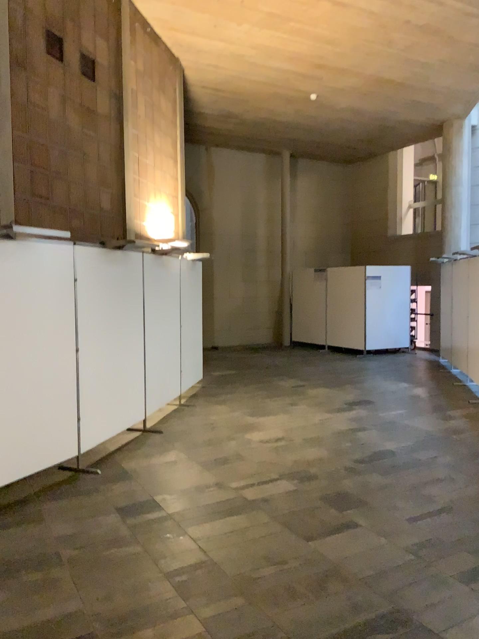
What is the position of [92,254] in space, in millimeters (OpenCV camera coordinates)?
(-1307, -517, 4738)

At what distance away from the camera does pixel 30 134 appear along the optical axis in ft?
14.3

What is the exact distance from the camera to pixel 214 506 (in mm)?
3674

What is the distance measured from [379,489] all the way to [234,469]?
1.16 metres

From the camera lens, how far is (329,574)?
2.87 m

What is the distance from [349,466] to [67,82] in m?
4.25

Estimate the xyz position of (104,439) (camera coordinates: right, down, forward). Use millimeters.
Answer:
(-1243, 1179, 4930)

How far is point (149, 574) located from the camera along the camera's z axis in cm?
286

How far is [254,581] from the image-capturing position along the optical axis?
280 cm

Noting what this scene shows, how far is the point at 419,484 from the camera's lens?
405cm

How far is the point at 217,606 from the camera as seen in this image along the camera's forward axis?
8.48 feet

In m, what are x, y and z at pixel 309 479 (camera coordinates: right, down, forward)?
(0.56, 1.31, 4.16)

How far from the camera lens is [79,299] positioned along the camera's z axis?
457 cm

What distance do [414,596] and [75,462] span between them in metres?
2.92

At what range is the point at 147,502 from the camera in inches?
148

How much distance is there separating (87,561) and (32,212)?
277 cm

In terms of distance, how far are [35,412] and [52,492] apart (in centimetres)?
62
